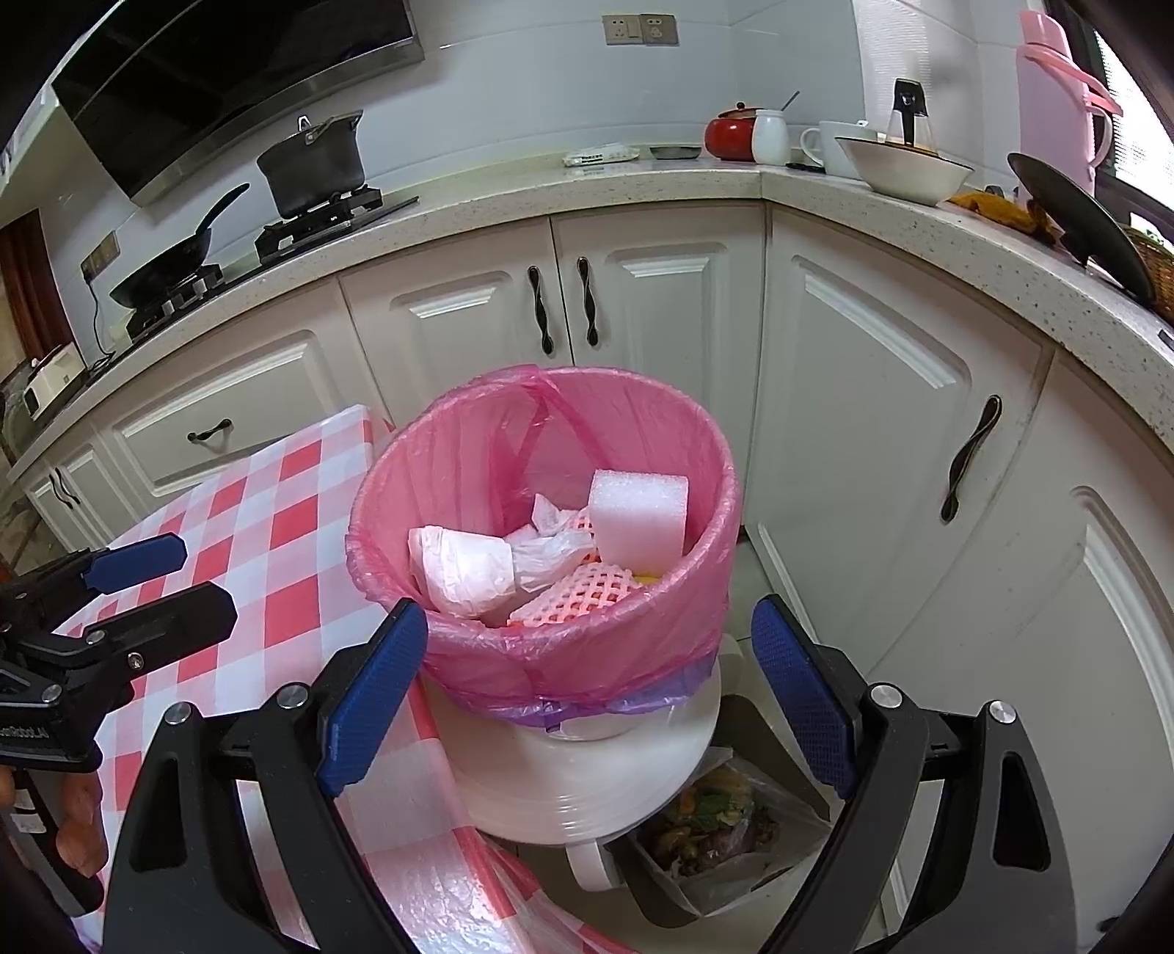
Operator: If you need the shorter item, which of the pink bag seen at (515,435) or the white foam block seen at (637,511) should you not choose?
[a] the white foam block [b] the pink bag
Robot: b
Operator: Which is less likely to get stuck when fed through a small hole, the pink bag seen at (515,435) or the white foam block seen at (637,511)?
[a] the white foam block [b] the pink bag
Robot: a
